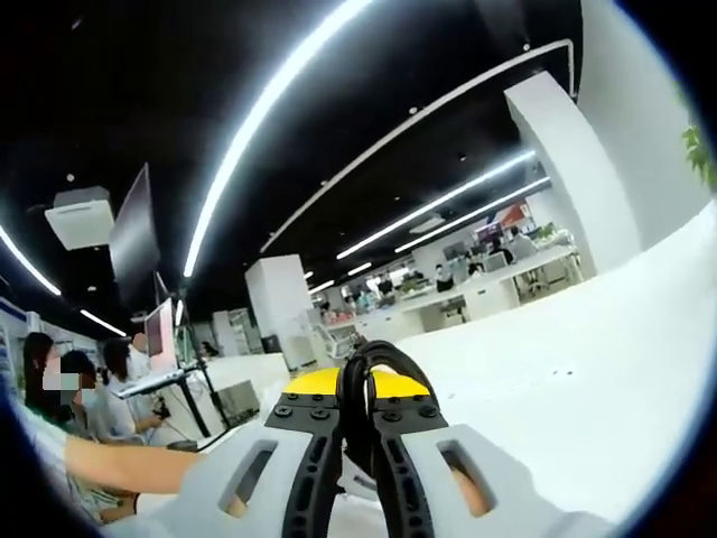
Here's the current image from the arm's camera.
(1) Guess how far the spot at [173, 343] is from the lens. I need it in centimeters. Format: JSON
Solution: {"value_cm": 57.9}
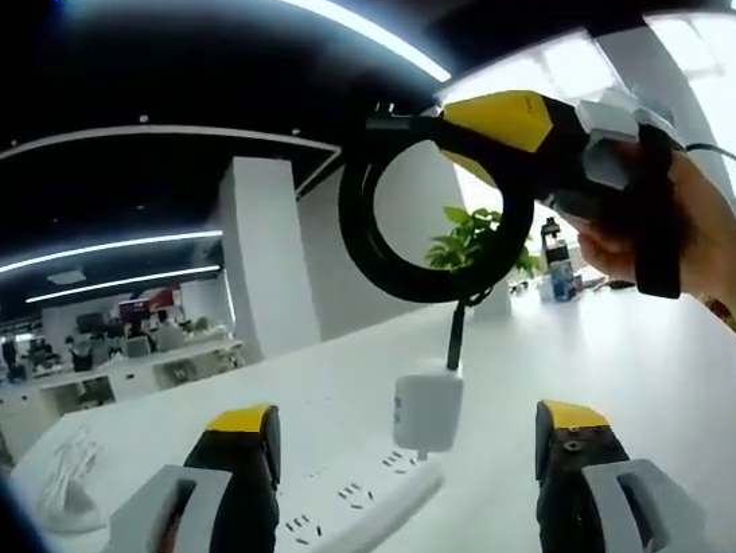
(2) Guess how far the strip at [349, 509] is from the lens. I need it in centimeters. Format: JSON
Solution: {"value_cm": 13.6}
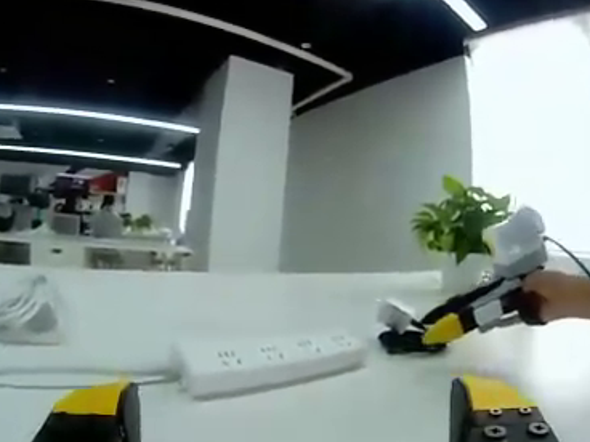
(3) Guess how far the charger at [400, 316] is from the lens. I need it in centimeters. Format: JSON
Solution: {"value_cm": 45.7}
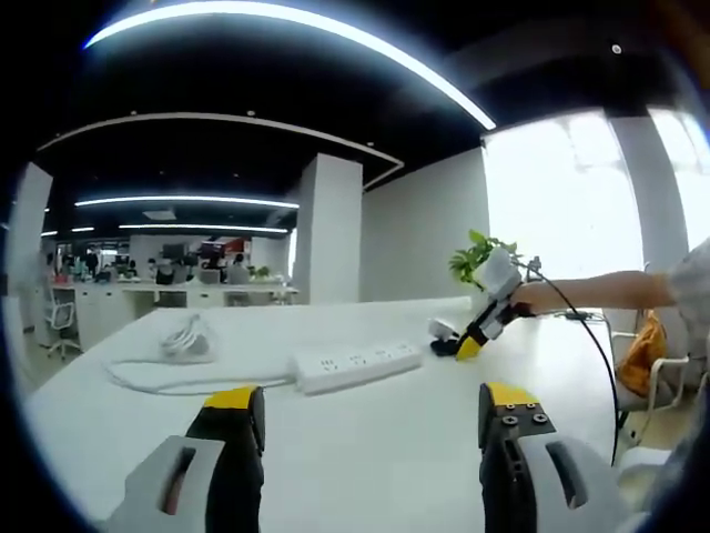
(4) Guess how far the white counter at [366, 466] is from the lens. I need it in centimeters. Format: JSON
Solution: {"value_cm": 13.9}
